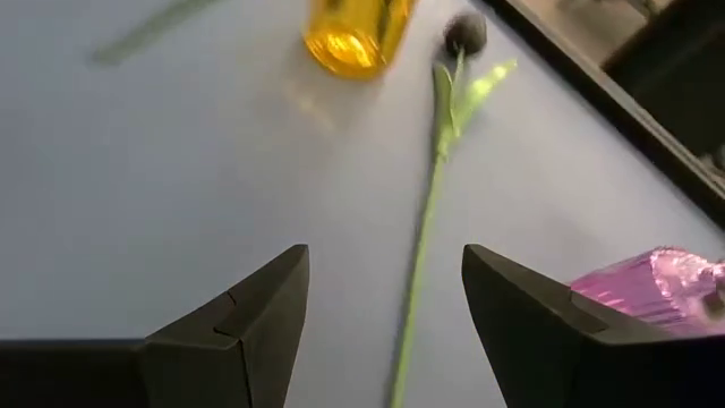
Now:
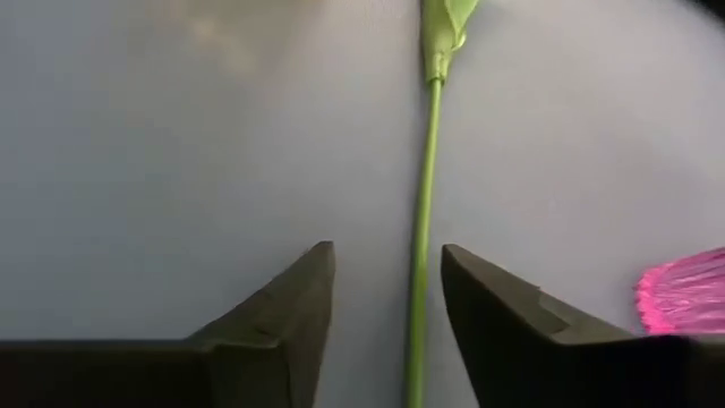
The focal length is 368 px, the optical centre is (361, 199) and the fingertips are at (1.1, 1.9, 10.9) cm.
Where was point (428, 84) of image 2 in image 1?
[434, 158]
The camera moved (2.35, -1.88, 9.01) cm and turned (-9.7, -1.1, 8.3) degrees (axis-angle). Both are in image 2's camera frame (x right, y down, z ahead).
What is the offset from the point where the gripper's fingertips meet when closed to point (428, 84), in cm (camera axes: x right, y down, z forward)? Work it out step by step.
Same point in image 1: (434, 158)
Lens distortion: small
Corrected for the turn = (434, 158) rotated by (9.7, 1.1, -8.3) degrees = (433, 82)
Parallax in x = 433 - 428 = 5 px, too small to triangulate
Depth ~ 14.2 cm
Right of the camera = (x - centre x) * depth / focal length = (428 - 361) * 14.2 / 368 = 2.6 cm
Down from the camera = (y - centre y) * depth / focal length = (84 - 199) * 14.2 / 368 = -4.4 cm
From the fingertips = (right, down, depth) - fingertips = (2.6, -4.4, 14.2) - (1.1, 1.9, 10.9) = (1.5, -6.3, 3.3) cm
Would closing now pinch that exact spot? no
